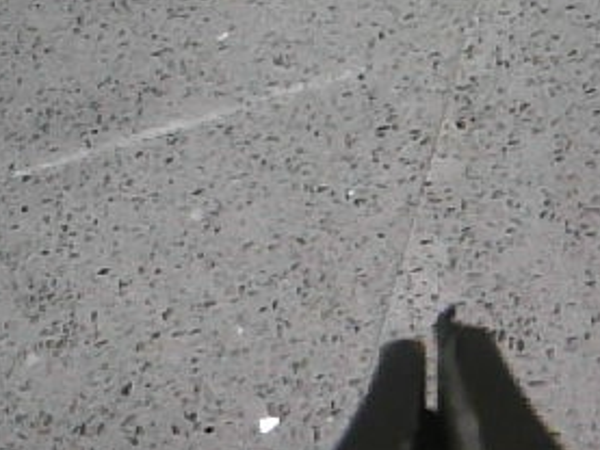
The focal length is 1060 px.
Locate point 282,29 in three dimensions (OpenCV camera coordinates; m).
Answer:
(-0.006, -0.061, 0.331)

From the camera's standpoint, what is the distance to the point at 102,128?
0.328 meters

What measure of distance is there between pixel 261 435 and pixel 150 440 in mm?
27

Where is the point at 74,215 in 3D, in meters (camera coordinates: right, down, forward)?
(-0.063, -0.003, 0.311)

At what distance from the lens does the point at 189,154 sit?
0.312 m

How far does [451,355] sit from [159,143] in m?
0.221

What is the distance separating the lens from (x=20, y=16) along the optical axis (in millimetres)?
369

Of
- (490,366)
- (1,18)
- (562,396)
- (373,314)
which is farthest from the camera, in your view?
(1,18)

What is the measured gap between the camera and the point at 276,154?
0.994ft

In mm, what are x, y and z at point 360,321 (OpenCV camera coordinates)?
(15, 24, 265)

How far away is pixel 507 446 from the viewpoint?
0.291 feet

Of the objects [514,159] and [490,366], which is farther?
[514,159]

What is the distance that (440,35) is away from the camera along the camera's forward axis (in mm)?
311

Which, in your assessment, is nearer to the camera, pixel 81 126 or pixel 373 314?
pixel 373 314

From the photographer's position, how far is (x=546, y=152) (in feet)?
0.909

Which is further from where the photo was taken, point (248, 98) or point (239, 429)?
point (248, 98)

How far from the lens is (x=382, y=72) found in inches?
12.20

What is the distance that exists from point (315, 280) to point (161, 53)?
0.344ft

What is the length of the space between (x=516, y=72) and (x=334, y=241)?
7.2cm

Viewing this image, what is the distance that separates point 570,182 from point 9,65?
0.619 ft

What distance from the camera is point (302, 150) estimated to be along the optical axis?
0.301 meters

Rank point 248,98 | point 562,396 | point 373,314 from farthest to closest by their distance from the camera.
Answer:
point 248,98 > point 373,314 > point 562,396
